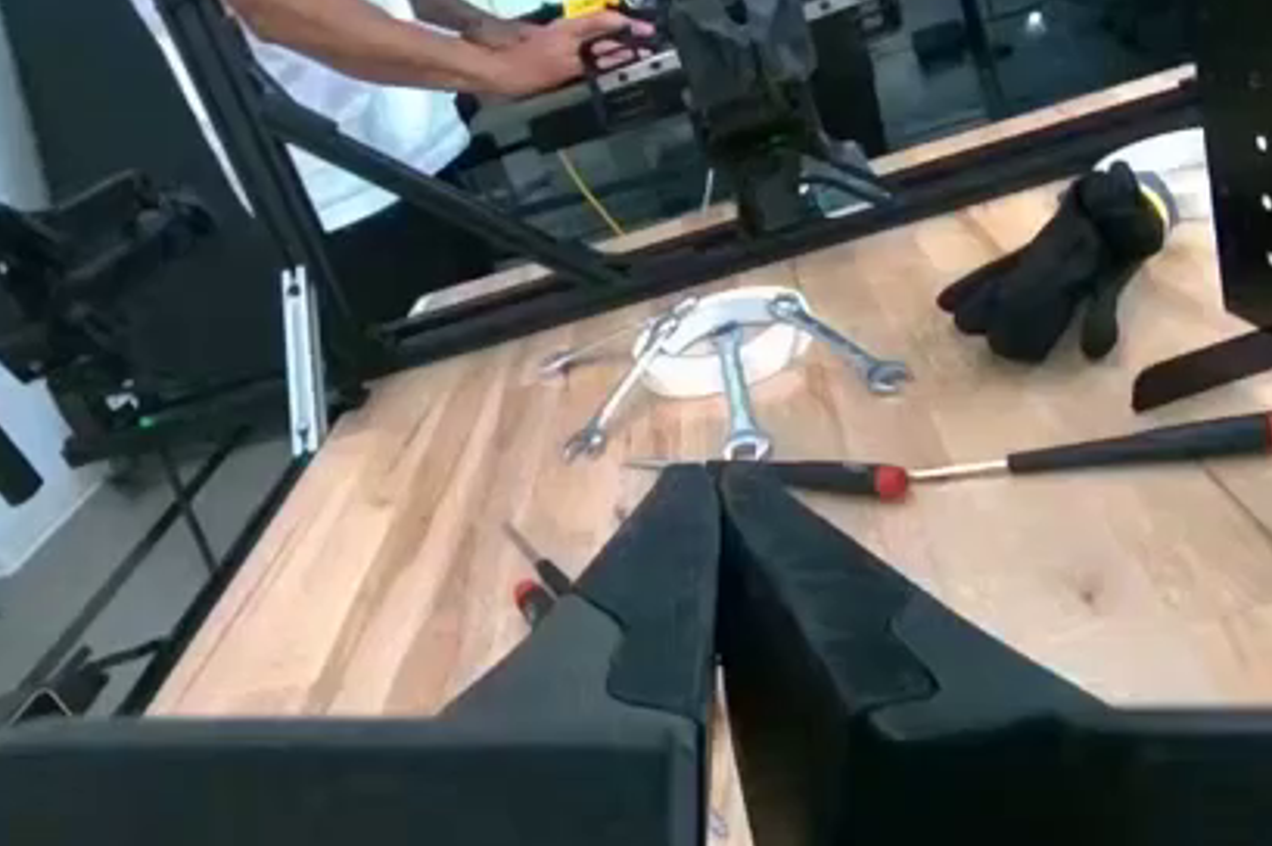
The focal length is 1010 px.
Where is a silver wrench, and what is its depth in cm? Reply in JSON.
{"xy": [887, 374], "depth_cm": 55.4}
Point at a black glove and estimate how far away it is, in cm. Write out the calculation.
Location: (1018, 300)
Opposite edges: (1038, 233), (1117, 329)
Size in the image = √((1117 − 1038)² + (329 − 233)²) = 124 px
Physical size ≈ 6.3 cm
Distance from the camera = focal length × physical size / size in the image = 1010 × 6.3 / 124 = 51.3 cm
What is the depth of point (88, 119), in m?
2.840
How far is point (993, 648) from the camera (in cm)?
6.6
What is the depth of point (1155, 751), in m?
0.035
